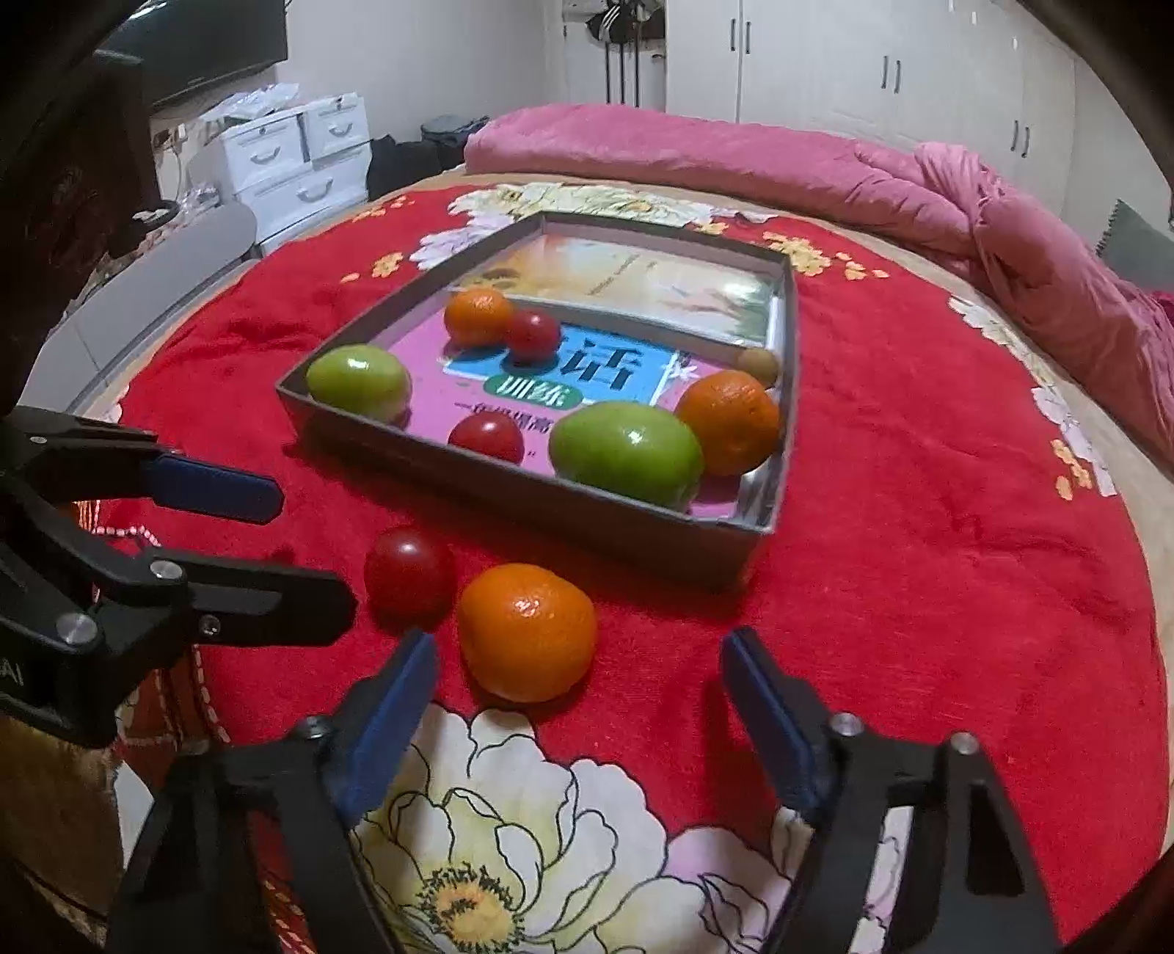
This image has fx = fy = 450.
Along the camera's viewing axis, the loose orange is 11.7cm out.
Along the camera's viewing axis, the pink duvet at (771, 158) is 49.5cm out.
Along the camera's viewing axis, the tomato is 13.9cm out.
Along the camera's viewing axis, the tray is 13.5cm out.
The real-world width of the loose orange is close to 4.1cm.
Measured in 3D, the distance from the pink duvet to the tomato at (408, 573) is 76.4cm.
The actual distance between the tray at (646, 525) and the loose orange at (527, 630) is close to 4.8cm.
